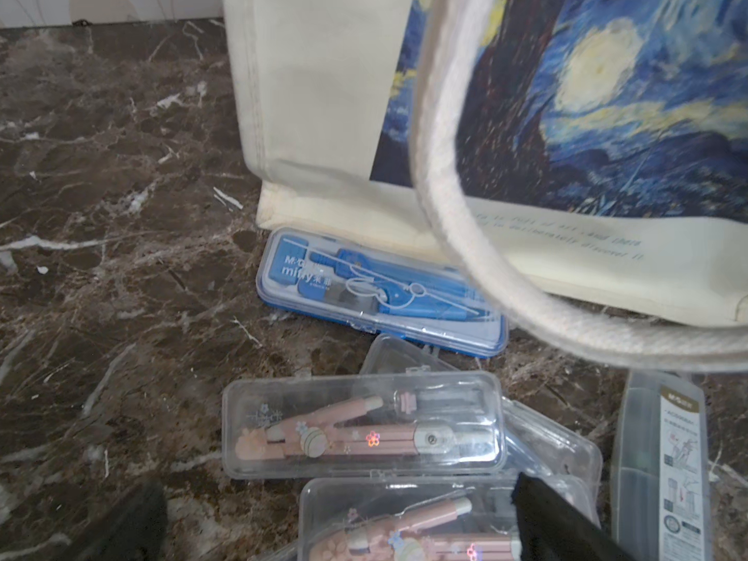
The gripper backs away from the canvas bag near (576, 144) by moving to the left.
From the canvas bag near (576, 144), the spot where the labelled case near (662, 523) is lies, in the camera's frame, 6.0 cm to the right, 17.3 cm down and 2.3 cm forward.
